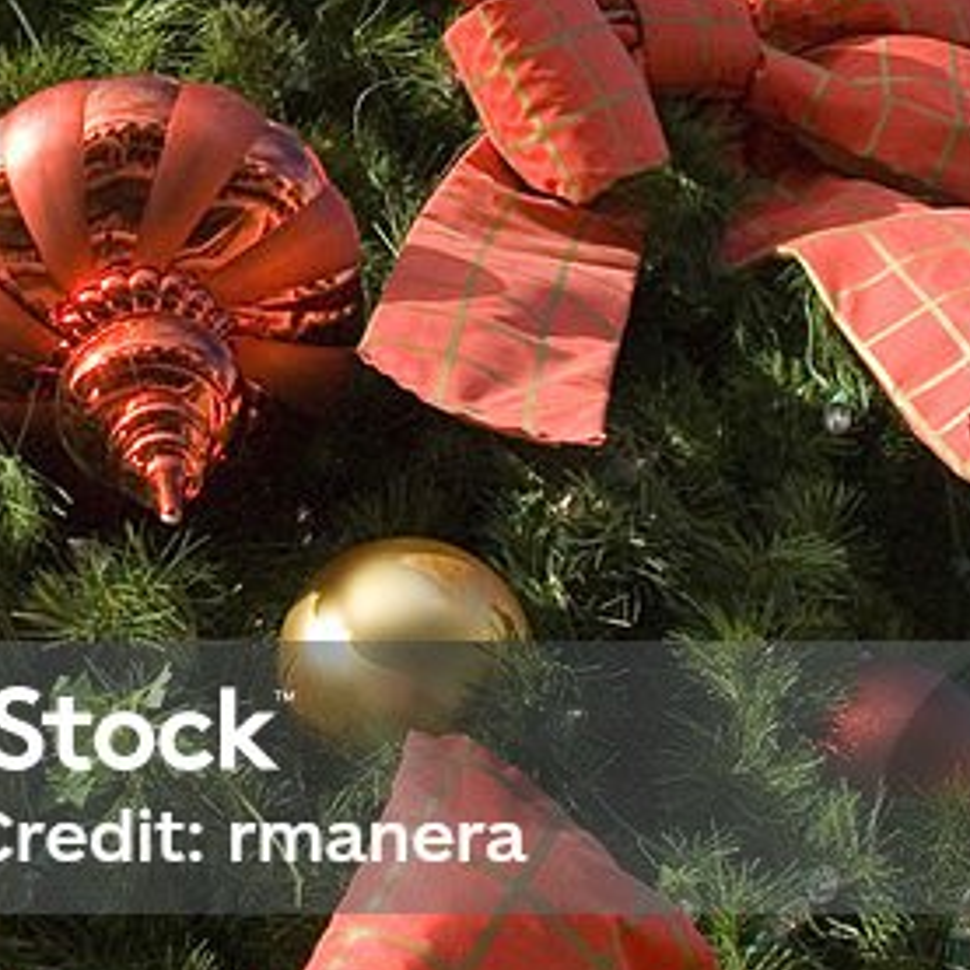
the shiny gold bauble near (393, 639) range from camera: 180 cm
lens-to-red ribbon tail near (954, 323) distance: 202 cm
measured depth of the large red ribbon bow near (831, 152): 226 cm
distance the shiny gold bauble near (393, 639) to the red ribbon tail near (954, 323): 49 cm
